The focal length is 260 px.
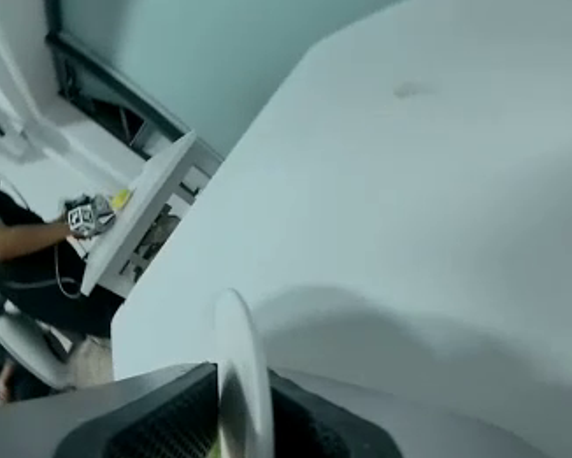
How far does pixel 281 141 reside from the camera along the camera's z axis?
0.290 metres

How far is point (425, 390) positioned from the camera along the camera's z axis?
8.4cm

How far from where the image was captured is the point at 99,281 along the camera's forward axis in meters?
0.631

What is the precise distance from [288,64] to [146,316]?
0.899 meters

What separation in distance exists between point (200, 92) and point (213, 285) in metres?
1.240

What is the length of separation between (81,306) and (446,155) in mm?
1100

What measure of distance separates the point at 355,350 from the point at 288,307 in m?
0.048

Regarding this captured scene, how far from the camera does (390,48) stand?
0.248m

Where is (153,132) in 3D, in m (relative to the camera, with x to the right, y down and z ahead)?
(-0.968, -0.745, 1.770)

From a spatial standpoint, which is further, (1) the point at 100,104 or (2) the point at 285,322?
(1) the point at 100,104

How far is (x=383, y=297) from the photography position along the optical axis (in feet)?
0.385

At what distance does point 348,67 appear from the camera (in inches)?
11.31

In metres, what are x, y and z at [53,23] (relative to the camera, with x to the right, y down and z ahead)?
(-1.198, -1.179, 0.899)

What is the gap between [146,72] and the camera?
3.821ft

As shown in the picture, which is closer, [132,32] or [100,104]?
[132,32]

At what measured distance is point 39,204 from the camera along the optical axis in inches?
86.14

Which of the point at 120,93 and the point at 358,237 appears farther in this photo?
the point at 120,93
